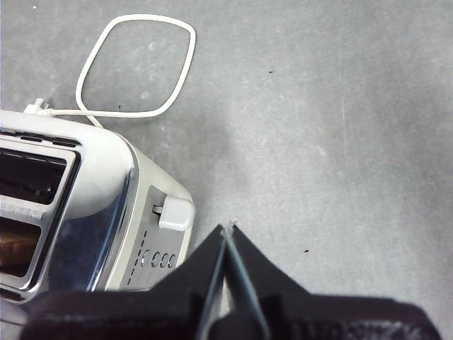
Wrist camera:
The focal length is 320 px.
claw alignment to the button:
Left 6.2 cm; down 13.5 cm.
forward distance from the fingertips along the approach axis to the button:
15.6 cm.
